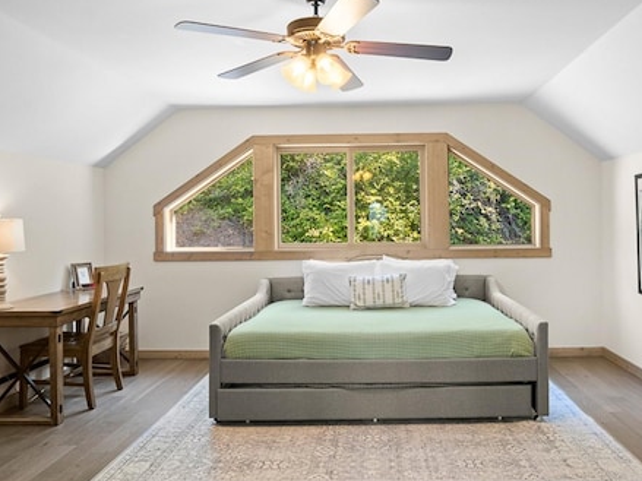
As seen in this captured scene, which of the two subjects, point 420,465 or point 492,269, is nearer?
point 420,465

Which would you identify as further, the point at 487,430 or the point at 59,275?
the point at 59,275

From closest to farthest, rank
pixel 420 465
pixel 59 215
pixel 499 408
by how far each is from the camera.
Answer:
pixel 420 465 → pixel 499 408 → pixel 59 215

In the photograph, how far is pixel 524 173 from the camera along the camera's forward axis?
558cm

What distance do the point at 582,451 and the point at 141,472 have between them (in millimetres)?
2410

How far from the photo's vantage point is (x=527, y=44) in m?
3.74

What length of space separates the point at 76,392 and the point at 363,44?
364 cm

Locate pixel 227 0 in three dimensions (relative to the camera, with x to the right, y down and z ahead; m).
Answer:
(-0.48, -1.25, 3.08)

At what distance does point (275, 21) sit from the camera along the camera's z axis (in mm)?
3364

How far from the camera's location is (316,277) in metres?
5.19

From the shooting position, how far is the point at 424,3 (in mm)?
3054

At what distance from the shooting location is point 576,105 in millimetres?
4719

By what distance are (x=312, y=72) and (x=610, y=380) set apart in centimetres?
351

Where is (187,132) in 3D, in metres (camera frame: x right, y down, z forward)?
(-1.30, -1.07, 5.91)

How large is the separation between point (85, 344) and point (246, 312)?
1117mm

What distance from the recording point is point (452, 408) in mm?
3769

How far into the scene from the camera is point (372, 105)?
5633 mm

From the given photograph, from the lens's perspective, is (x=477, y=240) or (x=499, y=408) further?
(x=477, y=240)

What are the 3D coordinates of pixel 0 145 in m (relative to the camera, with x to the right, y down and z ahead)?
(-2.26, -0.68, 4.36)

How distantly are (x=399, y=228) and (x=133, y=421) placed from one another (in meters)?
2.98

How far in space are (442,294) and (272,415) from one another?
1848mm

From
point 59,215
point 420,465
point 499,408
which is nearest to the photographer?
point 420,465

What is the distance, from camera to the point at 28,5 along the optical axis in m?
3.18
